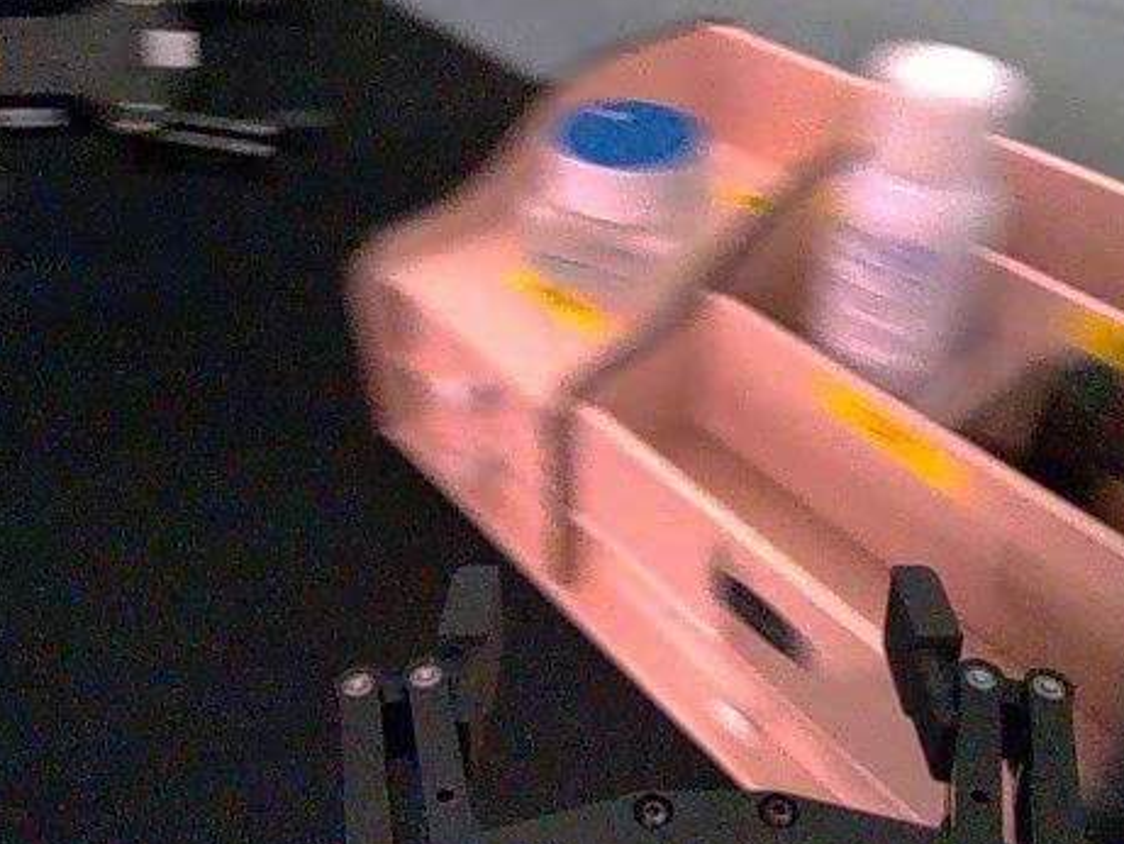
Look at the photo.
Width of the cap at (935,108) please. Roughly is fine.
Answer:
4 cm
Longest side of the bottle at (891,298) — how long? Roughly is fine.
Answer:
10 cm
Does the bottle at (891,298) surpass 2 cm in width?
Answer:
Yes
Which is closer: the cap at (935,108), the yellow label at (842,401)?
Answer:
The cap
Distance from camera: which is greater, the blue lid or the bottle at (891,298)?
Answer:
The blue lid
